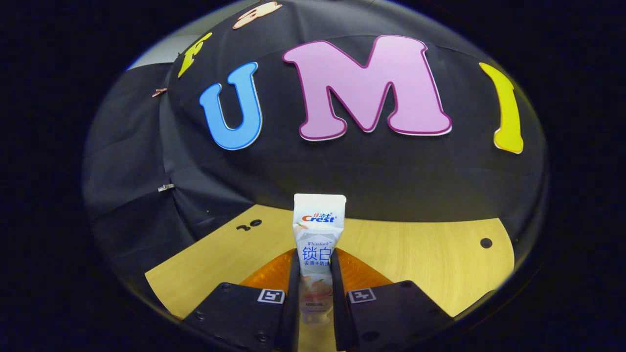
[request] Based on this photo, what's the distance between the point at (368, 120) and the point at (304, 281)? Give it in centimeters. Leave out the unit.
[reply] 34.1
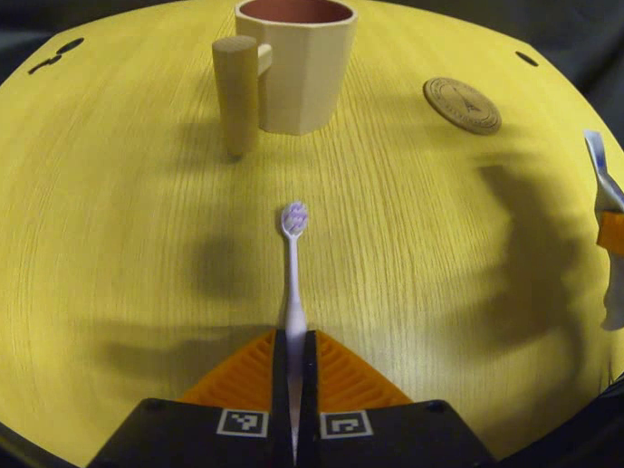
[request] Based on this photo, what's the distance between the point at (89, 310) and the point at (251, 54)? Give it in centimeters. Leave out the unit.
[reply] 19.0
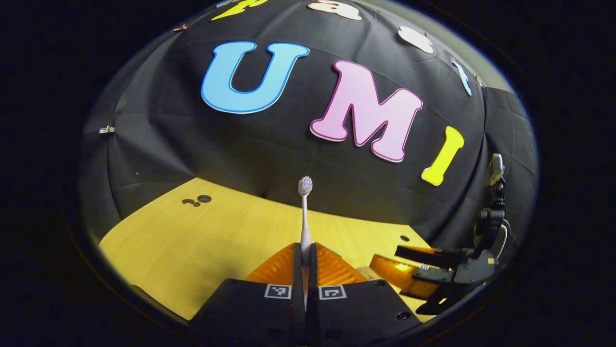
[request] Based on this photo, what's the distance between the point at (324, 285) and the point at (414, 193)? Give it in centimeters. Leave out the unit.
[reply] 67.6
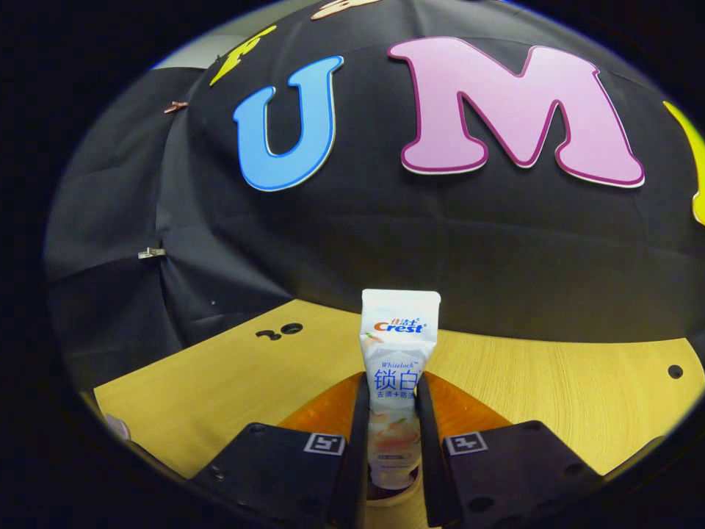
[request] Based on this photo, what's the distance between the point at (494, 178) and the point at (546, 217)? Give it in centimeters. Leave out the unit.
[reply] 9.4
